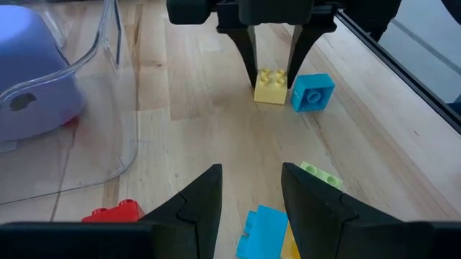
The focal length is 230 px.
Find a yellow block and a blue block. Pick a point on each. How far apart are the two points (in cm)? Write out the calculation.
Yellow block: pixel (271, 89), depth ≈ 23.6 cm
Blue block: pixel (314, 85), depth ≈ 21.8 cm
Difference across the image ≈ 3.8 cm
Depth difference = 23.6 − 21.8 = 1.8 cm
Total distance = √(difference across the image² + depth difference²) = √(3.8² + 1.8²) = 4.2 cm
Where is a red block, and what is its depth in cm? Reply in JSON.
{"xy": [127, 212], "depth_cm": 14.0}
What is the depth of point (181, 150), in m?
0.21
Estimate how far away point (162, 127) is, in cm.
22.1
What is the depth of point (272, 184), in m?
0.19
